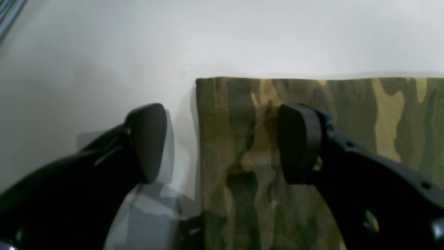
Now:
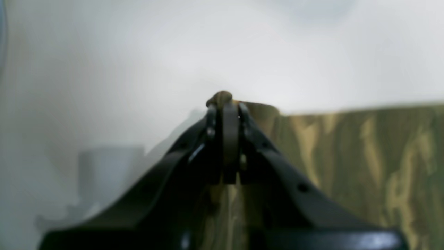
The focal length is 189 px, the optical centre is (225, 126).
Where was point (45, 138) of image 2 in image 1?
[67, 56]
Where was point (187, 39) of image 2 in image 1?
out of view
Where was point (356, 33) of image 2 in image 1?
out of view
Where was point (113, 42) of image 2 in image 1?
out of view
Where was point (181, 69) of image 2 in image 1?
out of view
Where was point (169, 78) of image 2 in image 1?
out of view
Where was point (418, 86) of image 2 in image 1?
out of view
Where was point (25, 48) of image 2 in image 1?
out of view
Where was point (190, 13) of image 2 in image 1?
out of view
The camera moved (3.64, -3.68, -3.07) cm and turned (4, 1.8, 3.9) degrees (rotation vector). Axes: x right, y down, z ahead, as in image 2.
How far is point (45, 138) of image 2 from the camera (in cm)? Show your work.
In image 1: (67, 56)
Lens distortion: small
With the camera's turn undone = (67, 56) rotated by (-4, -1.8, -3.9) degrees = (56, 80)
Disparity in y = 80 - 138 = -58 px
Pixels from centre = 80 - 126 = -46 px
Depth = (focal length * move down - pixels from centre * move ahead) / disparity = (189 * (-3.68) - (-46) * (-3.07)) / (-58) = (-695.52 - 141.22) / (-58) = -836.74 / (-58) = 14.4 cm
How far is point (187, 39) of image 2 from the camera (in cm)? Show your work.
In image 1: out of view, so can't triangulate
Depth by eye ≈ 14.9 cm
